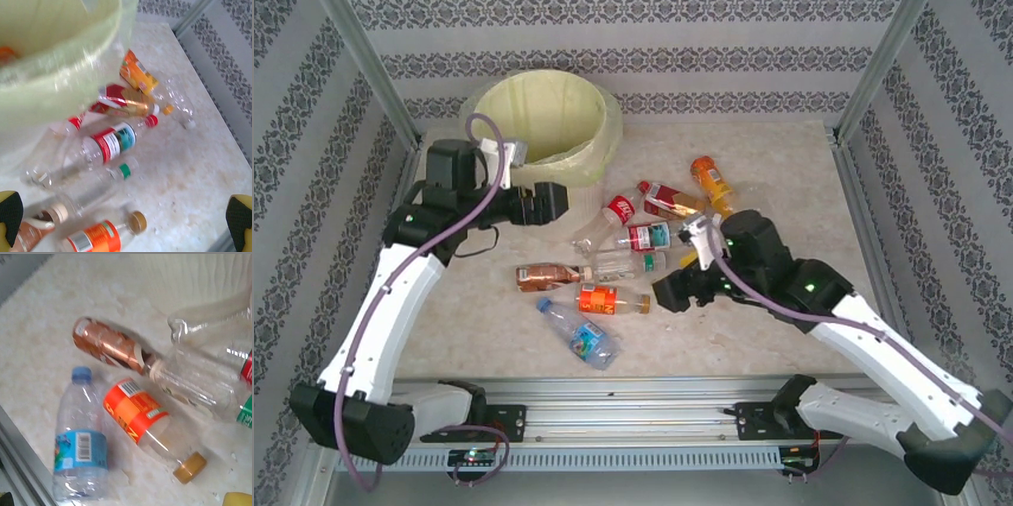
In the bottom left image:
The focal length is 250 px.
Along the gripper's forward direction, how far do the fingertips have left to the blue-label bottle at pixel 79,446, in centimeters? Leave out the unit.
19.5
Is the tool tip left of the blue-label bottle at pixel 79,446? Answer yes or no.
No
